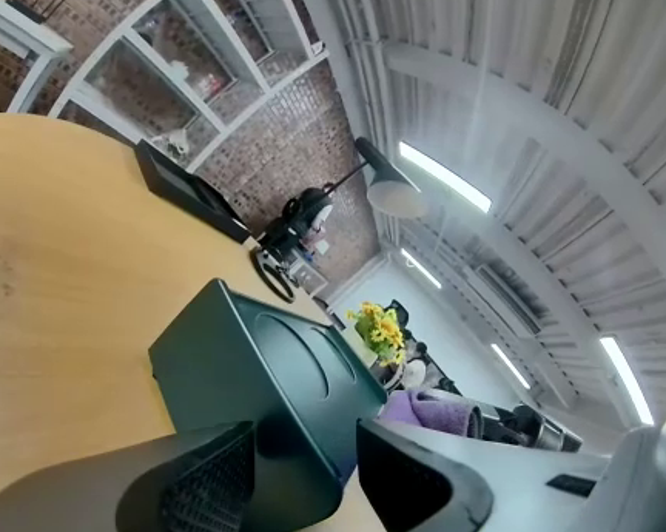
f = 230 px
Guess how far the surface at (523,299) is from the lens. I need it in feet. A rough figure will do. Reply in plain English. Answer: It's about 11 ft away.
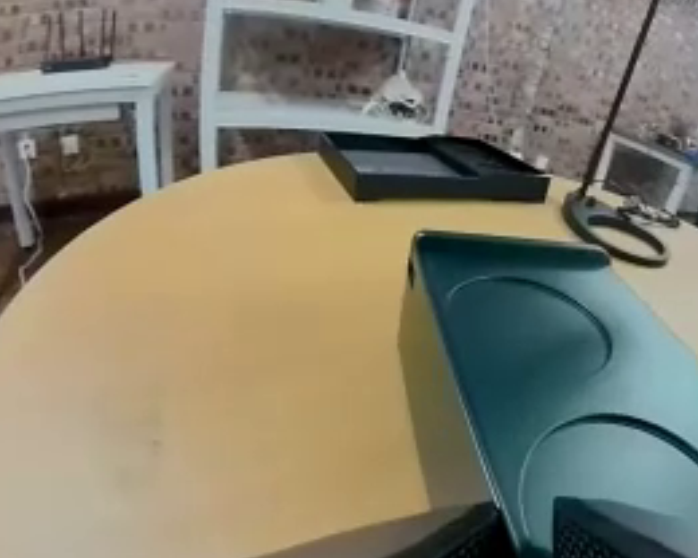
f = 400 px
Guess how far the surface at (667,135) is from the lens. I need it in feet. A rough figure will do. Reply in plain English. Answer: It's about 9 ft away.
